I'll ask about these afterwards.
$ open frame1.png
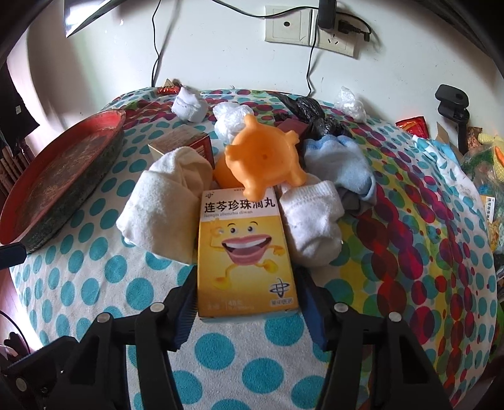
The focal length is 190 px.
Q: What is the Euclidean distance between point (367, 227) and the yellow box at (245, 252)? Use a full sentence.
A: The actual distance between point (367, 227) and the yellow box at (245, 252) is close to 0.12 meters.
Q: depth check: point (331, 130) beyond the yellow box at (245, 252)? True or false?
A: True
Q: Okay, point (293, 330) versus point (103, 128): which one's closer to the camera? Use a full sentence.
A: From the camera's viewpoint, the closer of point (293, 330) and point (103, 128) is point (293, 330).
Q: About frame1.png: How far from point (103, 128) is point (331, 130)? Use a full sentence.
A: The segment joining point (331, 130) and point (103, 128) has a length of 0.42 meters.
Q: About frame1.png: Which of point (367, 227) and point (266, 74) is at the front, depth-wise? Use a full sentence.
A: Between point (367, 227) and point (266, 74), the one closer to the camera is point (367, 227).
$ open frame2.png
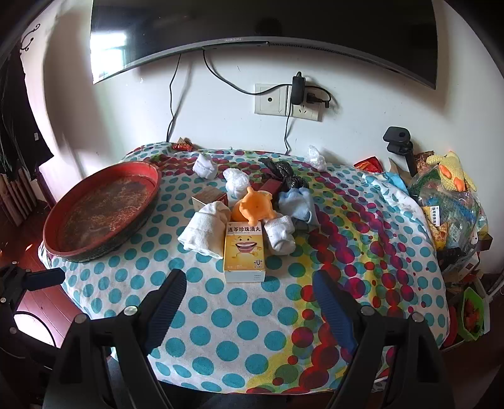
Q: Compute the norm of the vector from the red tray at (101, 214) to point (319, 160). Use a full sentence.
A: The actual distance between the red tray at (101, 214) and point (319, 160) is close to 0.54 meters.
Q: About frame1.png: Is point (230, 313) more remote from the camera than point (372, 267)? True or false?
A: False
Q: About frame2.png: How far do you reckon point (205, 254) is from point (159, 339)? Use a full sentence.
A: The Euclidean distance from point (205, 254) to point (159, 339) measures 0.20 meters.
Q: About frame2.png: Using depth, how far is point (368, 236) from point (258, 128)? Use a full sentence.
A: The straight-line distance between point (368, 236) and point (258, 128) is 0.39 meters.
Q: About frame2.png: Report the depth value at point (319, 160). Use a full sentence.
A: Point (319, 160) appears at a camera distance of 0.45 meters.
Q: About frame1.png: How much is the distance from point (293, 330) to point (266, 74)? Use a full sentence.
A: Going straight from point (293, 330) to point (266, 74) covers 0.42 meters.
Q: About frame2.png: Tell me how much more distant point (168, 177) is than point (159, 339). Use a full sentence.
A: Depth-wise, point (168, 177) exceeds point (159, 339) by 0.38 meters.
